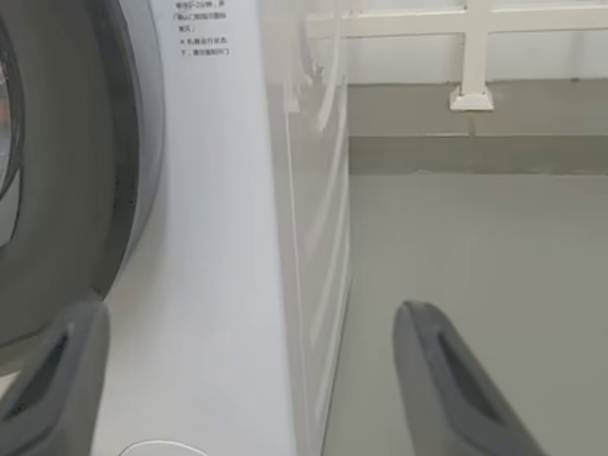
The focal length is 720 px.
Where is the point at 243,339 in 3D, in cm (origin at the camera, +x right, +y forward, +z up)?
(-4.2, 49.5, -7.7)

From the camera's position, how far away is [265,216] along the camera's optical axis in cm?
44.0

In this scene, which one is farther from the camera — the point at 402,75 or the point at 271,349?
the point at 402,75

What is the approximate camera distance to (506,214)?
1.102 metres

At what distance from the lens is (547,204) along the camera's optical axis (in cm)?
112.6

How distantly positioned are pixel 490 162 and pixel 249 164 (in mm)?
854

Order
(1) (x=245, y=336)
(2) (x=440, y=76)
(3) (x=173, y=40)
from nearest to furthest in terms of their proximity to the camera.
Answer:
1. (3) (x=173, y=40)
2. (1) (x=245, y=336)
3. (2) (x=440, y=76)

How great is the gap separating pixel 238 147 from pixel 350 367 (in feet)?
1.498

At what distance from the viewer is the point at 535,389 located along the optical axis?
784mm

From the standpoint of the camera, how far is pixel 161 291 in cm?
48.4

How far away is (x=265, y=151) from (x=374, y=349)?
47.1 cm

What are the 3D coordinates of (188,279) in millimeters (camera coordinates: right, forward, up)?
(-78, 476, -34)

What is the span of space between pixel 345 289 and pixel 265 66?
1.594 ft

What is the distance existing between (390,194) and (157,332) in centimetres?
72.2

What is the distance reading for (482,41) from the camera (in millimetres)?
1175

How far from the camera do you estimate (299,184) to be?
0.506 metres

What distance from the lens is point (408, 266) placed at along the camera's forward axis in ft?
3.274

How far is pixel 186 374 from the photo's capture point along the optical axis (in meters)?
0.523

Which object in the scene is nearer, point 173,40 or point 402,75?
point 173,40

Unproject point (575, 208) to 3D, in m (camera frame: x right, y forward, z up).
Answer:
(0.396, 1.106, 0.029)

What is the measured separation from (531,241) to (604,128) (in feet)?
0.857

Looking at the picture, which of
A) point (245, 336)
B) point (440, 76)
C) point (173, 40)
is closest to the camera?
point (173, 40)
